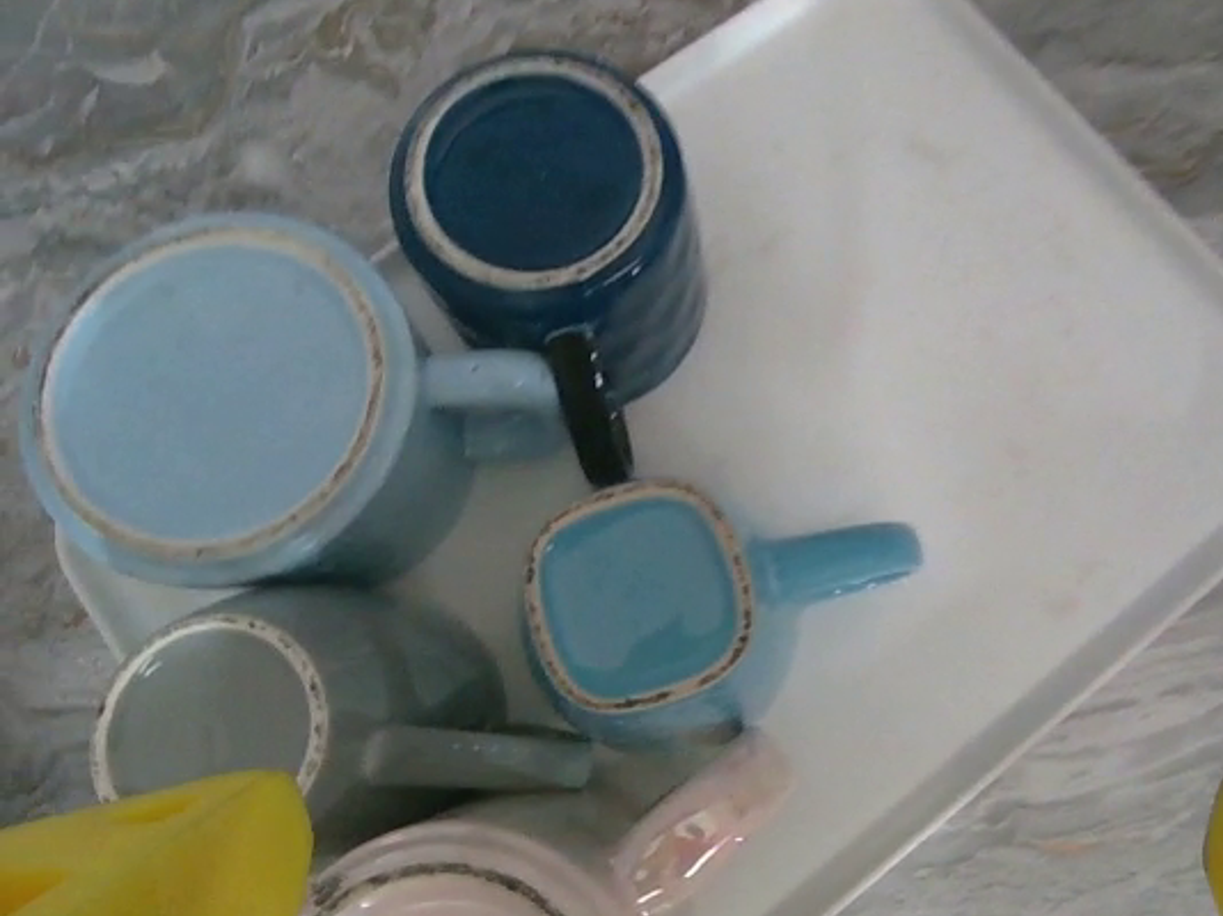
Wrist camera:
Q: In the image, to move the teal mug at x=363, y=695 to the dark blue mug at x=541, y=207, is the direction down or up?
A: Up.
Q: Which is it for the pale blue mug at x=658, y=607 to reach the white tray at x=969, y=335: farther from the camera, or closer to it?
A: Farther.
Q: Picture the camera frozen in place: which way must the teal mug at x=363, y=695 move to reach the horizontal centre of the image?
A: Right.
